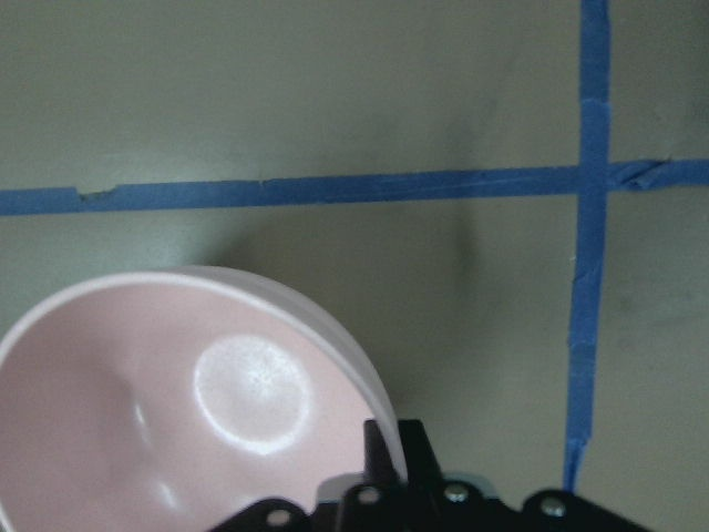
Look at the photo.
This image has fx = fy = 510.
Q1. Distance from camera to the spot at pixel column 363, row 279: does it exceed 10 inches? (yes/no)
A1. No.

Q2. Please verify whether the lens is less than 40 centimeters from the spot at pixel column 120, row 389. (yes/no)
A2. Yes.

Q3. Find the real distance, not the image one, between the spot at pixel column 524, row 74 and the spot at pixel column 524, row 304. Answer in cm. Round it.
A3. They're about 8 centimeters apart.

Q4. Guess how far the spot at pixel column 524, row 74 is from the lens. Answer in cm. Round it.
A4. Around 17 centimeters.

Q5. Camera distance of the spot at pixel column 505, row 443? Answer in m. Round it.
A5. Somewhere near 0.21 meters.

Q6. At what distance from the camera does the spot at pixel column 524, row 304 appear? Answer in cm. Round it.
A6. Estimated at 19 centimeters.

